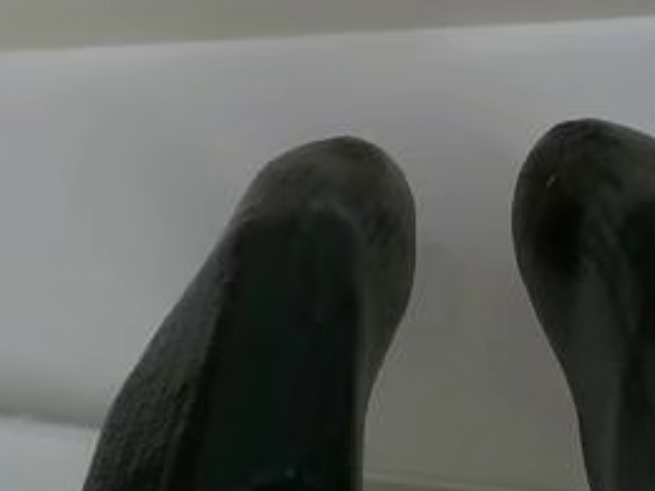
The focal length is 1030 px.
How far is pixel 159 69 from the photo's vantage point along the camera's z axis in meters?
0.144

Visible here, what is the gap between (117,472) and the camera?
66mm

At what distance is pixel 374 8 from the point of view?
0.438 feet

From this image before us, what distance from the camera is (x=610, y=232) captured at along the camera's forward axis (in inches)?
2.99

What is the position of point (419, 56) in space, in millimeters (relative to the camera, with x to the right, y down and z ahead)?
(12, -25, 132)

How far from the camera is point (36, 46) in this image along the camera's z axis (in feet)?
0.491

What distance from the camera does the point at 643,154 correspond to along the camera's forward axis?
0.086 metres

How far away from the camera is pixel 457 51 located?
130 millimetres

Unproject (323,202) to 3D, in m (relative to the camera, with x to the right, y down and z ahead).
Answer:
(0.000, -0.004, 0.084)

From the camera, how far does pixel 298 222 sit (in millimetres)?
80

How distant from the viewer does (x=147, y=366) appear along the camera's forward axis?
71 mm

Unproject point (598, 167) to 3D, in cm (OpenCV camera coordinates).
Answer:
(2.3, -0.6, 8.4)
